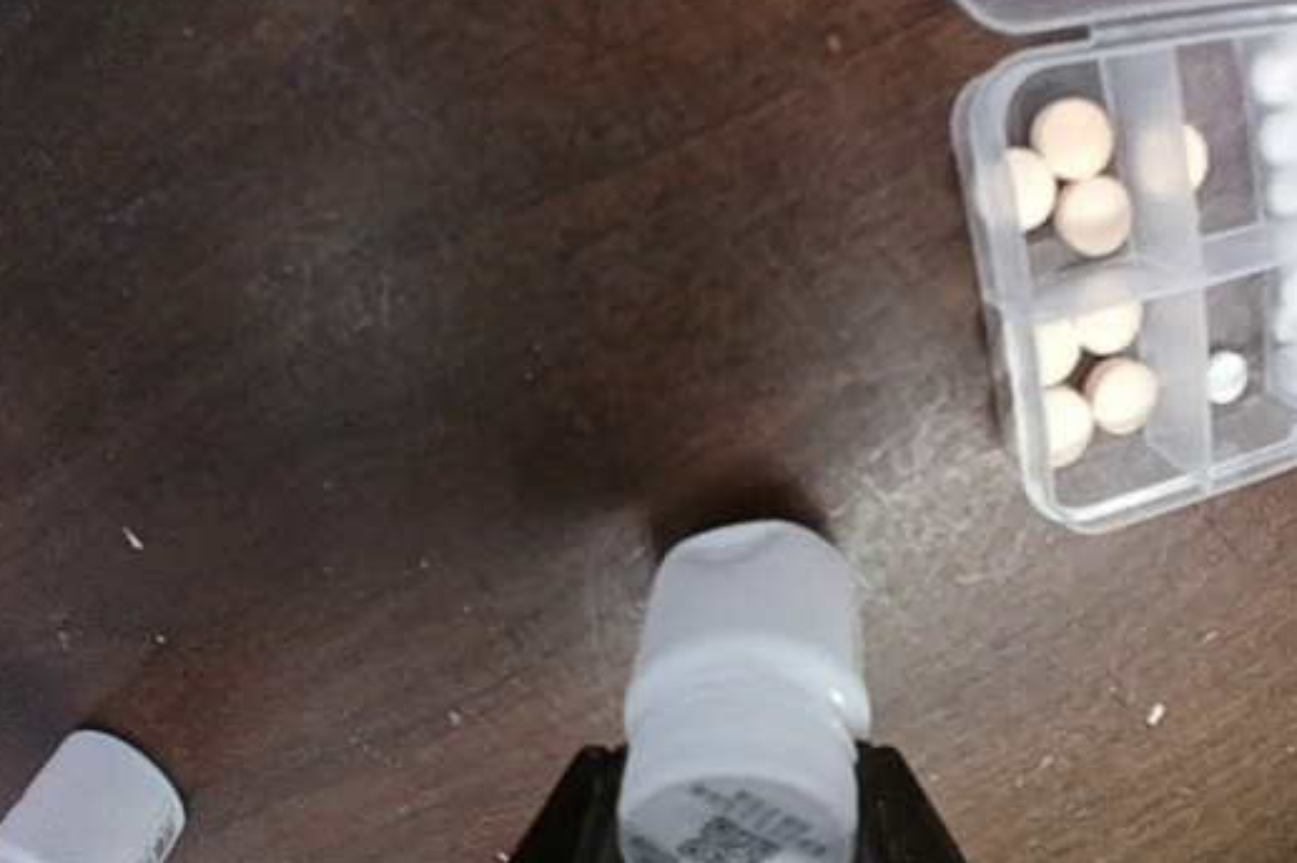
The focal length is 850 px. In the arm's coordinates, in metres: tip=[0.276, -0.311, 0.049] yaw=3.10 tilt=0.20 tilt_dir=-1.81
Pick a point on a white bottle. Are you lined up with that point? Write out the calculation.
White bottle: at (746, 696)
Where the gripper would land: (737, 789)
Error right in the image ≈ 0.000 m
Error up in the image ≈ 0.019 m
Image right, in the arm's axes = (cos(yaw), sin(yaw)) = (cos(3.10), sin(3.10)) = (-0.999, 0.042)
Image up, in the arm's axes = (-sin(yaw), cos(yaw)) = (-0.042, -0.999)
Move = error right × image right + error up × image up = 0.000 × (-0.999, 0.042) + 0.019 × (-0.042, -0.999) = (-0.001, -0.019) m
Goal = tip + move = (0.276, -0.311) + (-0.001, -0.019) = (0.275, -0.330) m
Distance to move = √((-0.001)² + (-0.019)²) = 0.019 m
Lined up (within 0.02 m)? 0.019 < 0.02, so yes
